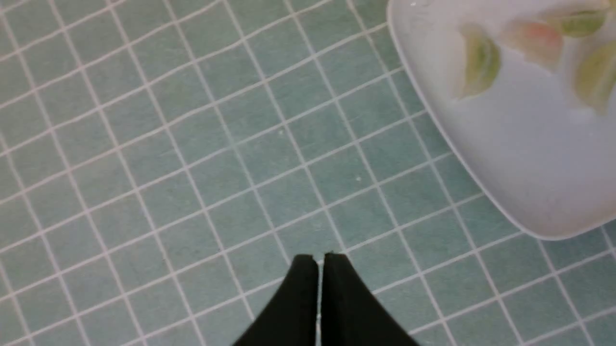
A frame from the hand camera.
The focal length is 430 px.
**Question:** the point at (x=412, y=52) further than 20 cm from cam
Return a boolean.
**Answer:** true

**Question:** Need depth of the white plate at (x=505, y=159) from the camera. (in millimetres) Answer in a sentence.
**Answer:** The camera is separated from the white plate at (x=505, y=159) by 340 mm.

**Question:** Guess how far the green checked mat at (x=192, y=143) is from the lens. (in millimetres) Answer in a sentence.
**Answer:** The estimated depth of the green checked mat at (x=192, y=143) from the camera is 368 mm.

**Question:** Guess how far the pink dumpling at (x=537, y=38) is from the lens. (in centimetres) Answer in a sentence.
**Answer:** The pink dumpling at (x=537, y=38) has a depth from the camera of 34.2 cm.

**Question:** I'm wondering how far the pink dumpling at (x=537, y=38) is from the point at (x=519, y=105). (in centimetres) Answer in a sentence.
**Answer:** The 3D distance between the point at (x=519, y=105) and the pink dumpling at (x=537, y=38) comes to 5.5 cm.

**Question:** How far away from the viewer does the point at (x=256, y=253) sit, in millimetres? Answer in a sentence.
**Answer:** Seen from the camera, the point at (x=256, y=253) lies at a depth of 360 mm.

